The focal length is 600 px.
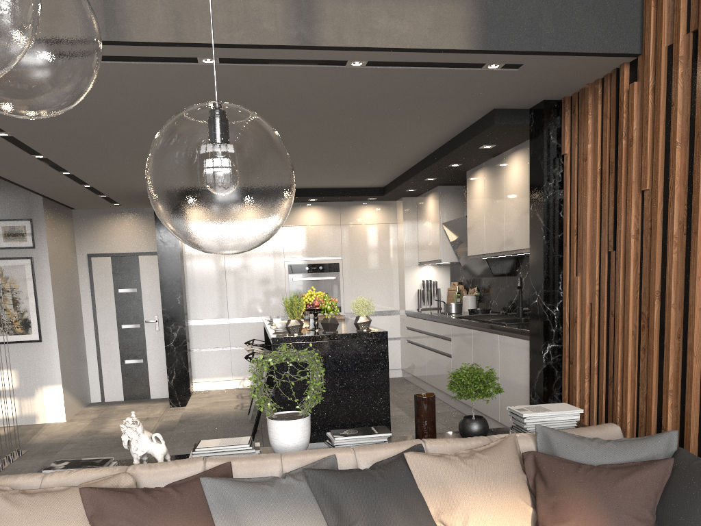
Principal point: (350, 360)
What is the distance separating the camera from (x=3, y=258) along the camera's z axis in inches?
270

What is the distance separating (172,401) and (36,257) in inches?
89.5

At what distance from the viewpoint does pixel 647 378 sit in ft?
10.5

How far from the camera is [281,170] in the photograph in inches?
36.3

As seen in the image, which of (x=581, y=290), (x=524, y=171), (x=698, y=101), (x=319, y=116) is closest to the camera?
(x=698, y=101)

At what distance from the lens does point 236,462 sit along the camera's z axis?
257 centimetres

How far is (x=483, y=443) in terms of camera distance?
275 cm

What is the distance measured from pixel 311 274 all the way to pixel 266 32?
4.89 meters

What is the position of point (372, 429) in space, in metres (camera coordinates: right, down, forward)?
(0.11, 0.35, 3.06)

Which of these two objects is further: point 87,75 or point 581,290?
point 581,290

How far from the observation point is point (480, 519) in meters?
2.35

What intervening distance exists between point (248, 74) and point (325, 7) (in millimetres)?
576

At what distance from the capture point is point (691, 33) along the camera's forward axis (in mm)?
2743

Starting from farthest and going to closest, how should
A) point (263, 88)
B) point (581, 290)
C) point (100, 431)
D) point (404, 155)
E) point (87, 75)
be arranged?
point (100, 431), point (404, 155), point (581, 290), point (263, 88), point (87, 75)

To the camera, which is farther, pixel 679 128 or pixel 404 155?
pixel 404 155

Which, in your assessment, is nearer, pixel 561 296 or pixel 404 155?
pixel 561 296

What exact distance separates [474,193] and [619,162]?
7.75 feet

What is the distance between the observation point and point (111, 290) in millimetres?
8247

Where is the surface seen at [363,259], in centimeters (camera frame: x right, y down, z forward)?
(17, -131, 772)

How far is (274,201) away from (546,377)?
3478 mm

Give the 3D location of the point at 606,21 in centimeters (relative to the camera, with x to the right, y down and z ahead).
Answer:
(129, -171, 302)

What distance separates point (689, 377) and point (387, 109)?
2435 millimetres

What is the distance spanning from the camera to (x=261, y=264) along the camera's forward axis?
7.52 meters
